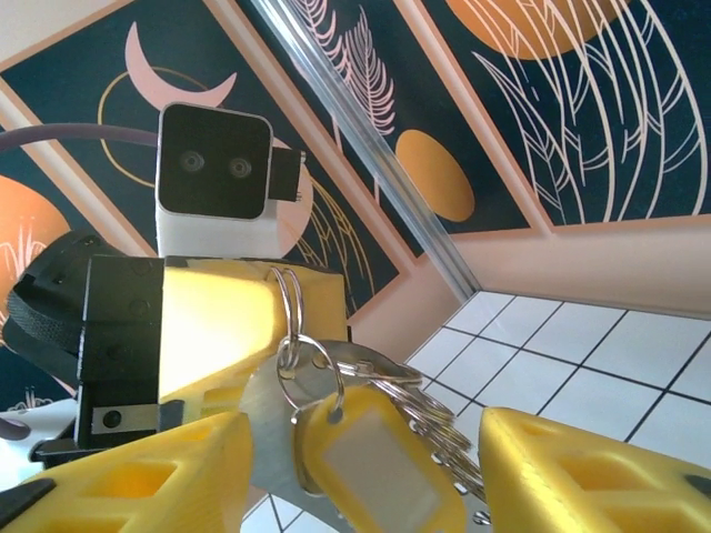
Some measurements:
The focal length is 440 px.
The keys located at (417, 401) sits 4 inches from the camera.
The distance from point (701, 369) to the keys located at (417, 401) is 18 inches.
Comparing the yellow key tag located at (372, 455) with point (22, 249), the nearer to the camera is the yellow key tag located at (372, 455).
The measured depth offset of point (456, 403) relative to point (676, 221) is 6 inches.
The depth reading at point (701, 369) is 16 inches.
